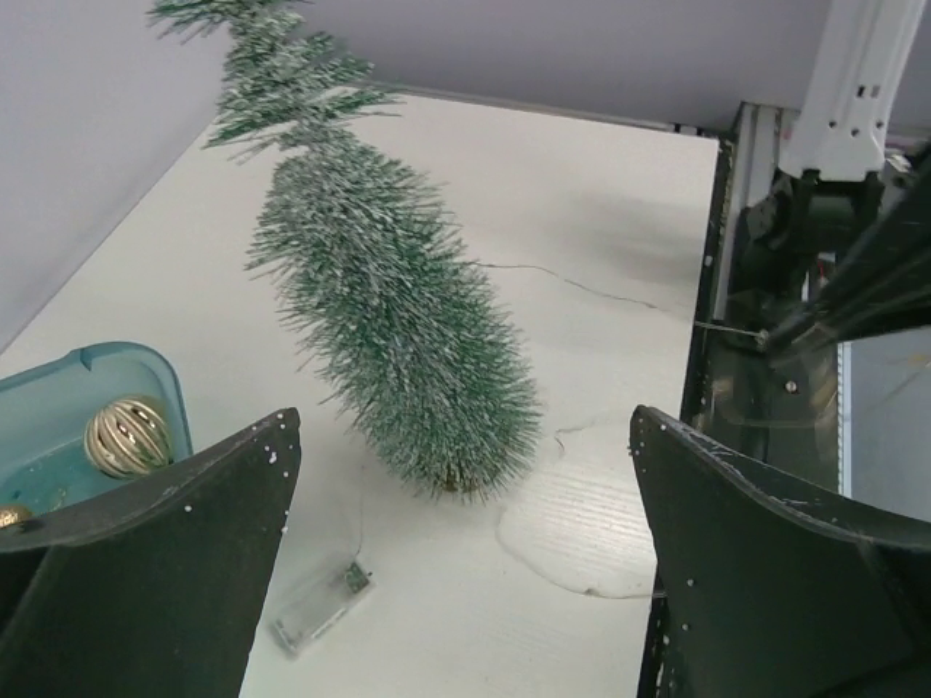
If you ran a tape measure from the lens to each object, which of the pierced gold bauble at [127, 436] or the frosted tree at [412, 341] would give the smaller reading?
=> the frosted tree
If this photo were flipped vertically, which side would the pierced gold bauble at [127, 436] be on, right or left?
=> left
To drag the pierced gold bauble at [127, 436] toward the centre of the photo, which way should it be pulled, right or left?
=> right
